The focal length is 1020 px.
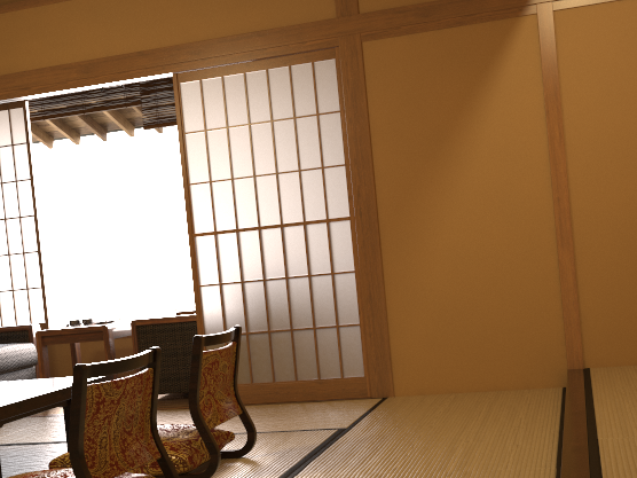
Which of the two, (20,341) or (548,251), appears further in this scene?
(20,341)

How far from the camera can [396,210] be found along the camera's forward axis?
18.2ft

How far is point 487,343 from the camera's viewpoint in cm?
544

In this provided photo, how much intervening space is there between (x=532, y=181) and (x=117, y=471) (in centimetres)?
313

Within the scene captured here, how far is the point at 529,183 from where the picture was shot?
539cm

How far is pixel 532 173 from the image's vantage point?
5.39 m

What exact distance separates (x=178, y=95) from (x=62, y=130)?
389 centimetres

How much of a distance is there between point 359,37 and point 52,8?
1879 mm

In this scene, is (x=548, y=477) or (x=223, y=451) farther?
(x=223, y=451)

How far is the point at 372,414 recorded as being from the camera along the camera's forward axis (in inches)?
196

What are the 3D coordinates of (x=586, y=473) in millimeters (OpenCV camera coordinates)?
(764, 672, 2911)

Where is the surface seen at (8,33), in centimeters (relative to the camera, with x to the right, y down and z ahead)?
(-187, -124, 613)

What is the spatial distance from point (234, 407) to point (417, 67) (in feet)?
7.74

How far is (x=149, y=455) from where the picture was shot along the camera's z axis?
316 centimetres

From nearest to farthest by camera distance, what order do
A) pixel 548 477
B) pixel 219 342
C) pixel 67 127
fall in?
pixel 548 477 < pixel 219 342 < pixel 67 127

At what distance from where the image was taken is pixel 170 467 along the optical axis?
10.6ft

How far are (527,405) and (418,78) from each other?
184 cm

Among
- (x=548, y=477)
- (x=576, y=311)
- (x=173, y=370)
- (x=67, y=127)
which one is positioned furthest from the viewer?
(x=67, y=127)

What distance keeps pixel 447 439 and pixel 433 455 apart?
1.06 feet

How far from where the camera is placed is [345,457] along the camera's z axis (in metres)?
3.93

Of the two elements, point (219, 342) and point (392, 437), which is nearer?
point (219, 342)

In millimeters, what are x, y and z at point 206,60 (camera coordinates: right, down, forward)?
(-636, -1011, 5817)

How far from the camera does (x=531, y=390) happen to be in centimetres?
534
